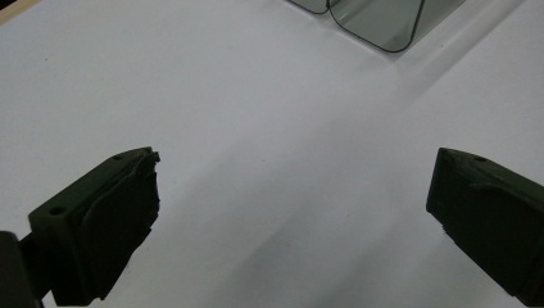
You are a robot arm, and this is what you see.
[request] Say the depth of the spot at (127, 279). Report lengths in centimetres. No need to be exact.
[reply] About 14 centimetres
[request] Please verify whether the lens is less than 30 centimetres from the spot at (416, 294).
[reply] Yes
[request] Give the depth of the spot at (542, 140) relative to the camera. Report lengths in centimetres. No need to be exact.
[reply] About 13 centimetres
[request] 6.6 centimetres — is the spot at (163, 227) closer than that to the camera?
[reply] No
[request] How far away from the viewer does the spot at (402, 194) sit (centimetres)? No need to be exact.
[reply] About 13 centimetres
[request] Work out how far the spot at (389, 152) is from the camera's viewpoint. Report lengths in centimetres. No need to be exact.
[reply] About 14 centimetres
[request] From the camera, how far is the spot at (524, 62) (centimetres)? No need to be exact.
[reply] About 15 centimetres
